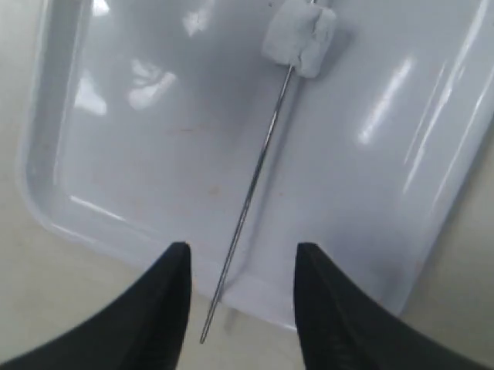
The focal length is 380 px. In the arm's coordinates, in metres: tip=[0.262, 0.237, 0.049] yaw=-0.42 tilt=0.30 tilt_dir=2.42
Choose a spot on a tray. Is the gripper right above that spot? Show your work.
Tray: pixel (155, 92)
Spot straight below the gripper: (279, 205)
Error right in the picture ≈ -0.063 m
Error up in the picture ≈ 0.048 m
Picture right, in the arm's axes = (cos(yaw), sin(yaw)) = (cos(-0.42), sin(-0.42)) = (0.913, -0.408)
Picture up, in the arm's axes = (-sin(yaw), cos(yaw)) = (0.408, 0.913)
Move = error right * picture right + error up * picture up = -0.063 * (0.913, -0.408) + 0.048 * (0.408, 0.913) = (-0.038, 0.070) m
Target = tip + move = (0.262, 0.237) + (-0.038, 0.070) = (0.224, 0.307) m
Length of the move = sqrt((-0.038)^2 + 0.070^2) = 0.080 m
Lined up (within 0.02 m)? 0.080 >= 0.02, so no
